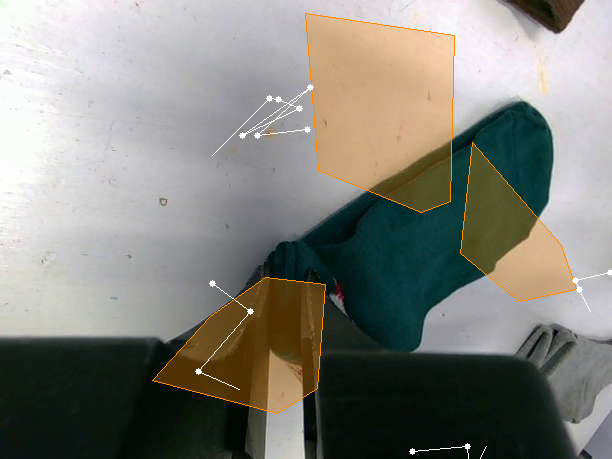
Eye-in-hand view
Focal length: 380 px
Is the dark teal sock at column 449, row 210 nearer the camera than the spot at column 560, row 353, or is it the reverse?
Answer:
The dark teal sock at column 449, row 210.
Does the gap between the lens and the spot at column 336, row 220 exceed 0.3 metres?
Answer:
No.
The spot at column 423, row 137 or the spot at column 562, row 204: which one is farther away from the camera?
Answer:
The spot at column 562, row 204.
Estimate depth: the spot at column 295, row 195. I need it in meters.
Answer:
Approx. 0.148 metres.
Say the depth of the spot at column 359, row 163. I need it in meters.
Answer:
Approx. 0.154 metres.
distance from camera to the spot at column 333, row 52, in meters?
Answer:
Approx. 0.130 metres.
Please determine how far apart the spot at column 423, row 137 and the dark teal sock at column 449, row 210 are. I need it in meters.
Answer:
Approx. 0.041 metres.
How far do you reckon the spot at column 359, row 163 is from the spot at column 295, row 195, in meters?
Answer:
Approx. 0.030 metres.
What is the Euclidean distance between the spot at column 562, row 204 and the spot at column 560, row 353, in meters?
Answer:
Approx. 0.127 metres.
